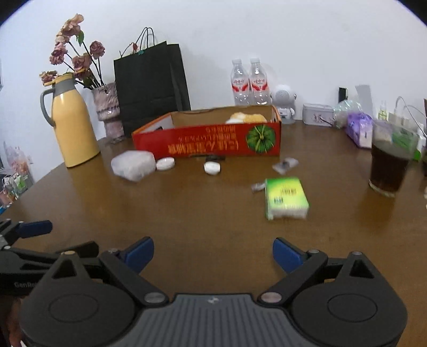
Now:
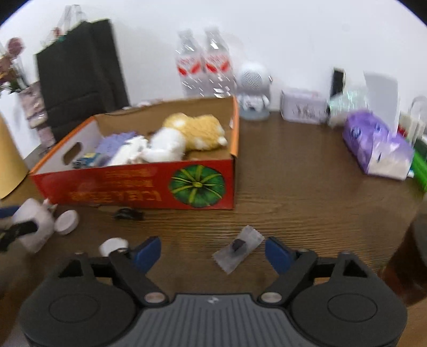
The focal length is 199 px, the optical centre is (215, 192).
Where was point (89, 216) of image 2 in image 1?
[183, 161]
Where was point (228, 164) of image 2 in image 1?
[278, 125]
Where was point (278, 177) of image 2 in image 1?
[303, 146]
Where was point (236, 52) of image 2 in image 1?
[271, 77]
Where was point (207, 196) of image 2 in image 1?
[266, 144]
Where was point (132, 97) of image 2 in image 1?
[193, 106]
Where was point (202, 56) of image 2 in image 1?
[249, 79]
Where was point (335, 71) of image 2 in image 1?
[340, 89]
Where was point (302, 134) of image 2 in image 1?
[317, 130]
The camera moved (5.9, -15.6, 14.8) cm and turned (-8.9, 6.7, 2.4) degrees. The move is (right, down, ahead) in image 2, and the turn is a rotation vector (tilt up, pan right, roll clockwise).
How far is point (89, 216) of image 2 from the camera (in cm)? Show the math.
Same point in image 1: (183, 161)
Lens distortion: too large to triangulate
Depth by eye ≈ 23.6 cm
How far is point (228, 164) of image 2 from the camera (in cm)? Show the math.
Same point in image 1: (278, 125)
Lens distortion: too large to triangulate
Depth by eye ≈ 18.1 cm
